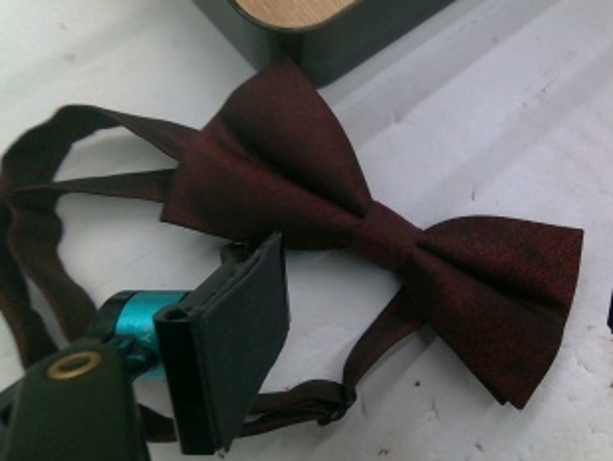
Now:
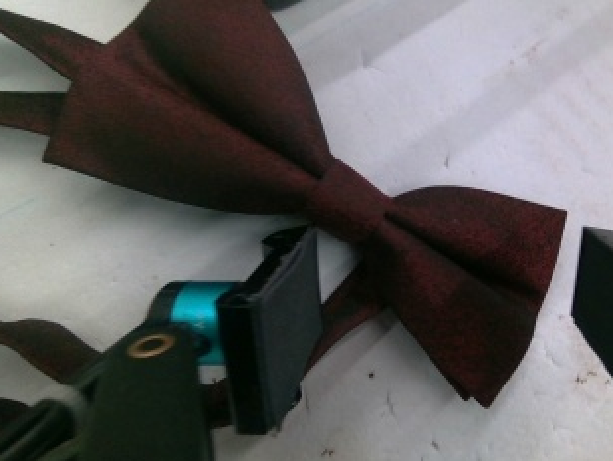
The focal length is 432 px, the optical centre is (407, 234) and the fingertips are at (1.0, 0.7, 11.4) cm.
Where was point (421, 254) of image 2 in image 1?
[450, 275]
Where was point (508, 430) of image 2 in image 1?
[547, 433]
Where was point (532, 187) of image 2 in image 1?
[553, 211]
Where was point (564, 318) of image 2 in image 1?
[593, 329]
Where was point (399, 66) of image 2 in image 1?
[426, 119]
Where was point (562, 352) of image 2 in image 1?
[594, 360]
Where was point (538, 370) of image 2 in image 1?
[571, 377]
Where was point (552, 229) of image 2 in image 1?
[570, 247]
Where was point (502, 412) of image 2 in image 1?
[539, 416]
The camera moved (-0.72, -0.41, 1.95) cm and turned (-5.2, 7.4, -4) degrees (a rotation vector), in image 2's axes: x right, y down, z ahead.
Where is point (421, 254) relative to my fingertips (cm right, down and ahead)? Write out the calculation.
Same point in image 1: (450, 275)
Lens distortion: small
Corrected for the turn = (450, 275) rotated by (5.2, -7.4, 4) degrees = (392, 236)
Disparity in x = 392 - 421 = -29 px
Pixels from centre = 392 - 407 = -15 px
Depth = (focal length · move right - pixels from centre · move ahead) / disparity = (432 · (-0.72) - (-15) · 1.95) / (-29) = (-311.04 - (-29.25)) / (-29) = -281.79 / (-29) = 9.7 cm
Right of the camera = (x - centre x) · depth / focal length = (421 - 407) · 9.7 / 432 = 0.3 cm
Down from the camera = (y - centre y) · depth / focal length = (254 - 234) · 9.7 / 432 = 0.4 cm
From the fingertips = (right, down, depth) - fingertips = (0.3, 0.4, 9.7) - (1.0, 0.7, 11.4) = (-0.7, -0.3, -1.7) cm
Would closing now pinch that exact spot? yes
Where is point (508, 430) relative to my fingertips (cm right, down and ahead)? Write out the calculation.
Same point in image 1: (547, 433)
Lens distortion: small
Corrected for the turn = (547, 433) rotated by (5.2, -7.4, 4) degrees = (472, 389)
Disparity in y = 389 - 430 = -41 px
Pixels from centre = 389 - 234 = 155 px
Depth = (focal length · move down - pixels from centre · move ahead) / disparity = (432 · (-0.41) - 155 · 1.95) / (-41) = (-177.12 - 302.25) / (-41) = -479.37 / (-41) = 11.7 cm
Right of the camera = (x - centre x) · depth / focal length = (508 - 407) · 11.7 / 432 = 2.7 cm
Down from the camera = (y - centre y) · depth / focal length = (430 - 234) · 11.7 / 432 = 5.3 cm
From the fingertips = (right, down, depth) - fingertips = (2.7, 5.3, 11.7) - (1.0, 0.7, 11.4) = (1.7, 4.6, 0.3) cm
Would closing now pinch that exact spot? no
